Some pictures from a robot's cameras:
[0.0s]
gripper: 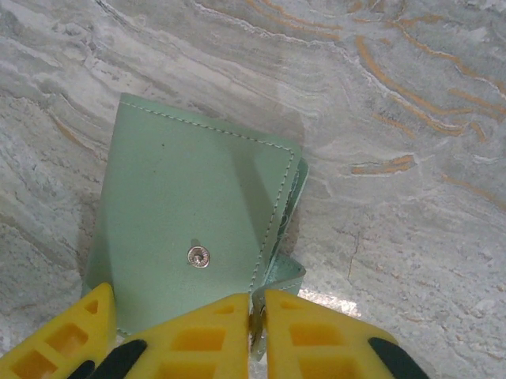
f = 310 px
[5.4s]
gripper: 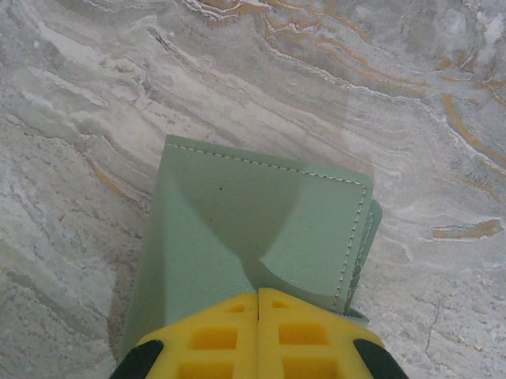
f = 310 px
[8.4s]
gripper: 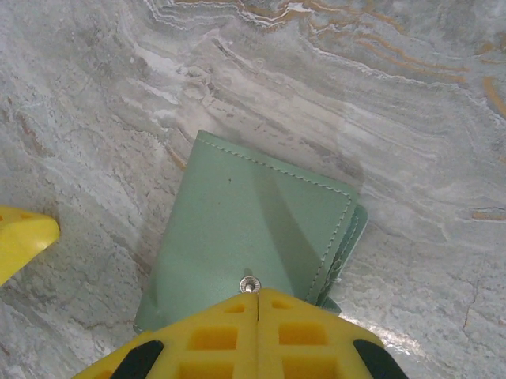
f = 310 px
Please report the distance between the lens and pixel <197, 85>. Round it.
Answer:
Roughly 0.15m.
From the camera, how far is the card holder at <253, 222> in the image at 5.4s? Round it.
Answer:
It's about 0.10m away.
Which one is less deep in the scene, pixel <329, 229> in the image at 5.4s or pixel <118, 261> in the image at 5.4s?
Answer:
Pixel <329, 229> in the image at 5.4s sits closer.
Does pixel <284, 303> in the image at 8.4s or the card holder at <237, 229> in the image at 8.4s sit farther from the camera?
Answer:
The farther one is the card holder at <237, 229> in the image at 8.4s.
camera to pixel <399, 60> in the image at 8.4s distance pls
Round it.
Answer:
Maybe 0.12m.
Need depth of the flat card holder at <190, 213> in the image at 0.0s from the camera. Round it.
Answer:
0.11m.
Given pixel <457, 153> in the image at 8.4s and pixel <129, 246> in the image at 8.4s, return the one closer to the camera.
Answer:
Pixel <457, 153> in the image at 8.4s is nearer the lens.
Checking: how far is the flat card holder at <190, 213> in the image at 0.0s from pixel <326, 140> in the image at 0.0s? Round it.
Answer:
Best guess: 0.06m.
